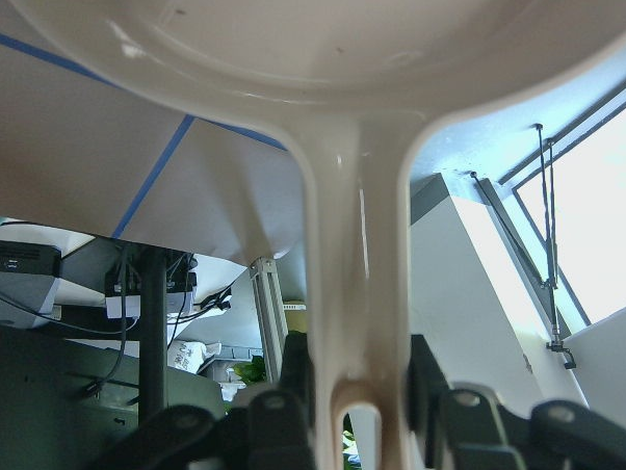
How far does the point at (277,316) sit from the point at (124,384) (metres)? approx 0.253 metres
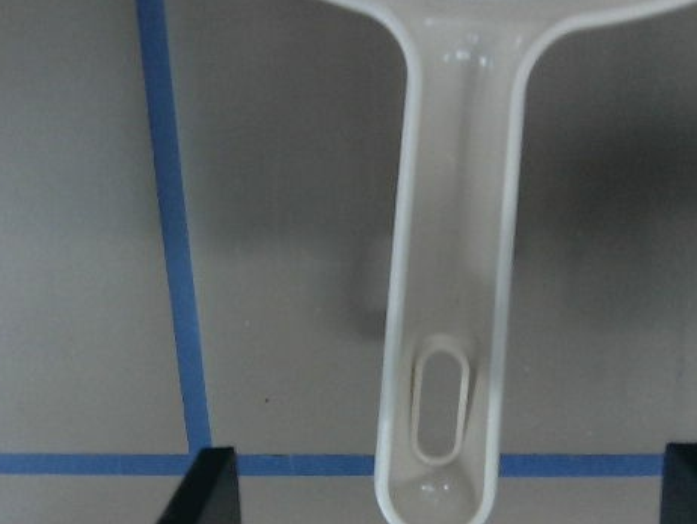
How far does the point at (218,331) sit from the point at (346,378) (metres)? approx 0.052 metres
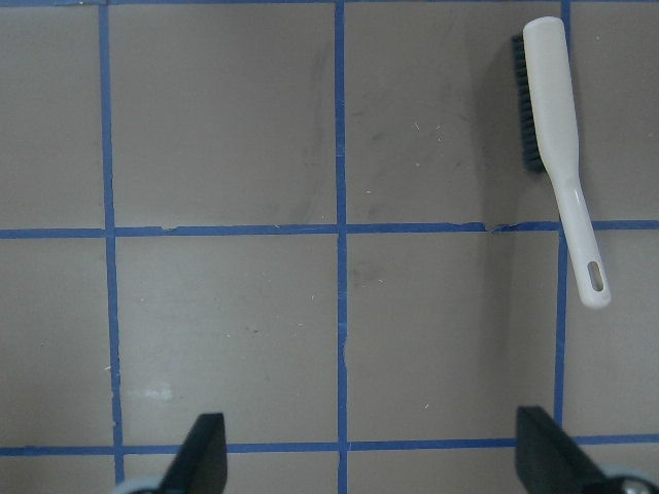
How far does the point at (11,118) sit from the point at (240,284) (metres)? approx 0.291 metres
